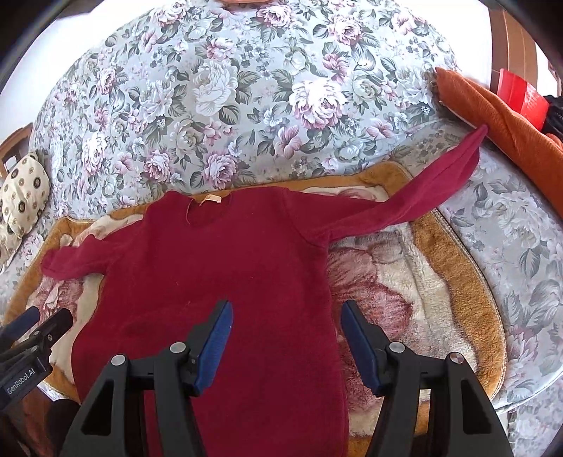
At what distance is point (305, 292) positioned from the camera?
0.236 metres

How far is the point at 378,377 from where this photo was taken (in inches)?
2.46

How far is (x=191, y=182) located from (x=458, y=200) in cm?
51.9

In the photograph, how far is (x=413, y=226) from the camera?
29.1 centimetres

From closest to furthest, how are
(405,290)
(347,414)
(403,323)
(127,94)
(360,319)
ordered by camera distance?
1. (360,319)
2. (347,414)
3. (403,323)
4. (405,290)
5. (127,94)

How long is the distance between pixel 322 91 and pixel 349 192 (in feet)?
0.747

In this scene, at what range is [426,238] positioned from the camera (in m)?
0.269

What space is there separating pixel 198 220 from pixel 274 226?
0.489ft

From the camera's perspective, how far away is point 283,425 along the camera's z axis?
0.144 meters

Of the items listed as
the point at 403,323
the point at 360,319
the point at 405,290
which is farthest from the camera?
the point at 405,290

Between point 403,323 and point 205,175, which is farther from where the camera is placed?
point 205,175

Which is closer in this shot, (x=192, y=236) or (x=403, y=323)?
(x=403, y=323)

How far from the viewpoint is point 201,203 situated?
1.382 ft

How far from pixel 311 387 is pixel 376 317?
0.099 meters

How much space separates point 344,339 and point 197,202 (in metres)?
0.384

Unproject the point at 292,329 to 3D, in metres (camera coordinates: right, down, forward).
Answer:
(0.009, 0.080, 0.208)

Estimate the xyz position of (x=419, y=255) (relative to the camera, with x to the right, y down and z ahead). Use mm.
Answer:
(182, 8, 251)

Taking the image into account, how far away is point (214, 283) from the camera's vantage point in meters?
0.258

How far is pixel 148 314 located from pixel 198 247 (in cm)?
12.5

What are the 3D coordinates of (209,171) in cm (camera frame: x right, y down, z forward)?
(-15.9, -16.7, 42.7)

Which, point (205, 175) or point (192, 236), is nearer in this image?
point (192, 236)

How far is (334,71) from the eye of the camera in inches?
13.13

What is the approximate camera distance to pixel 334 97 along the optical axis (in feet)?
1.188
